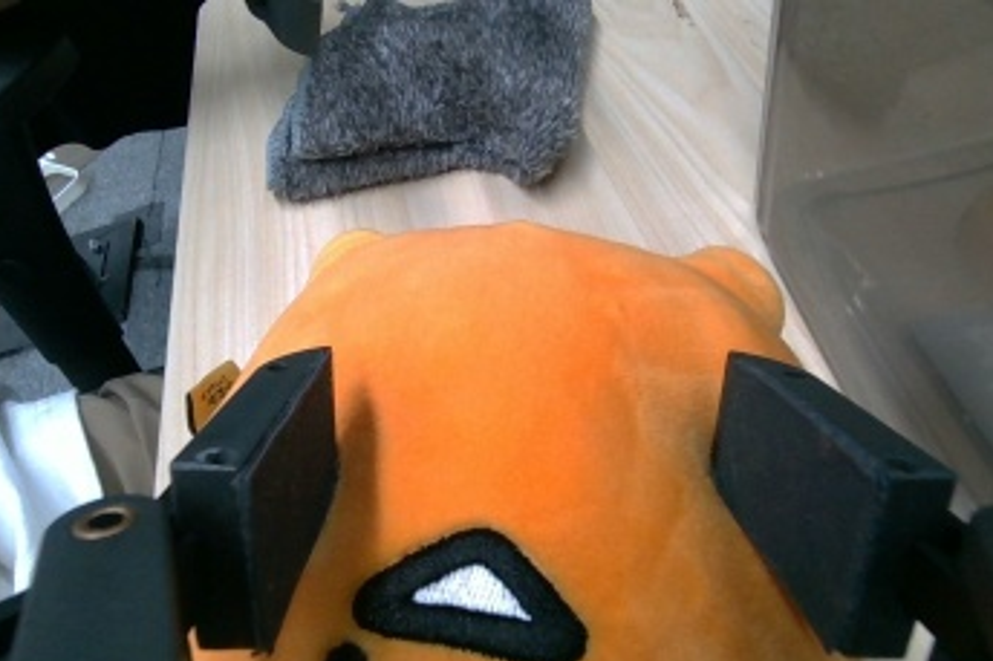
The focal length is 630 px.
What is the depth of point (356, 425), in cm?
10.0
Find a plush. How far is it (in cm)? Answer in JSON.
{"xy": [535, 561], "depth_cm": 8.4}
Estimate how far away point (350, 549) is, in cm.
8.9
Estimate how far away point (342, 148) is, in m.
0.256
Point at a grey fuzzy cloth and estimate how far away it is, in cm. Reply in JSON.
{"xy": [440, 85], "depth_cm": 25.6}
